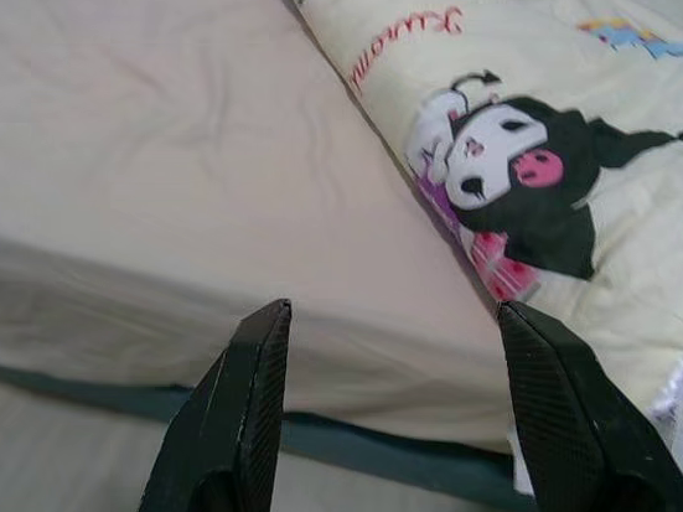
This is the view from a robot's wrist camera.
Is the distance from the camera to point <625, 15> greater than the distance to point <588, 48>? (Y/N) Y
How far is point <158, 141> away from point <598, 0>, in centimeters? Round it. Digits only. 63
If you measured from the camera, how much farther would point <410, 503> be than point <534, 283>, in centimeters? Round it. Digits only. 39
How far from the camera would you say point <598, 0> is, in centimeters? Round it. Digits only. 70
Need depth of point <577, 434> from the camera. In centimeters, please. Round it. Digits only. 7
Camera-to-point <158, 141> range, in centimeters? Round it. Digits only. 54
